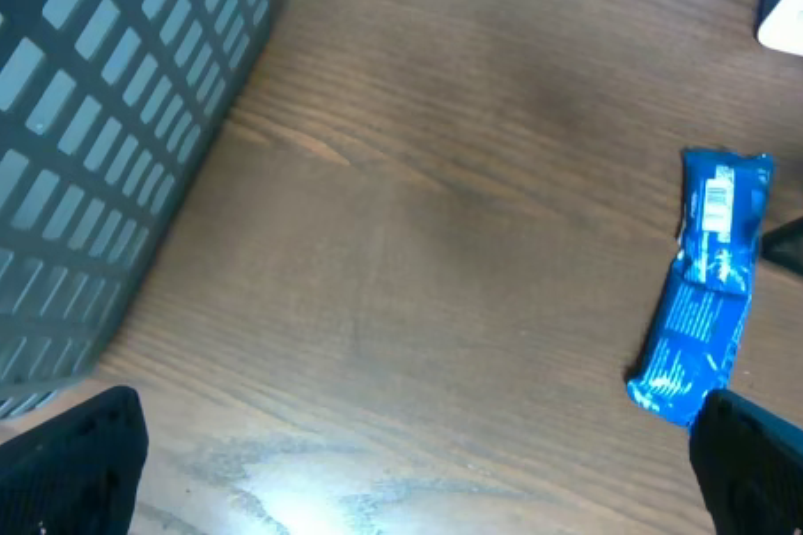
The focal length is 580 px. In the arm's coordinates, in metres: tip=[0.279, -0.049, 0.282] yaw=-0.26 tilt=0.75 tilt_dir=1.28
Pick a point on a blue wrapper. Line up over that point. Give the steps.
Blue wrapper: pixel (708, 293)
Spot straight below the gripper: (396, 396)
Offset right in the picture ~ 0.202 m
Offset up in the picture ~ 0.067 m
Picture right, in the arm's axes = (cos(yaw), sin(yaw)) = (cos(-0.26), sin(-0.26)) = (0.966, -0.257)
Picture up, in the arm's axes = (-sin(yaw), cos(yaw)) = (0.257, 0.966)
Move = offset right * picture right + offset up * picture up = 0.202 * (0.966, -0.257) + 0.067 * (0.257, 0.966) = (0.212, 0.013) m
Target = tip + move = (0.279, -0.049) + (0.212, 0.013) = (0.491, -0.036) m
Length of the move = sqrt(0.212**2 + 0.013**2) = 0.212 m
Already lined up (within 0.02 m)? 0.212 >= 0.02, so no
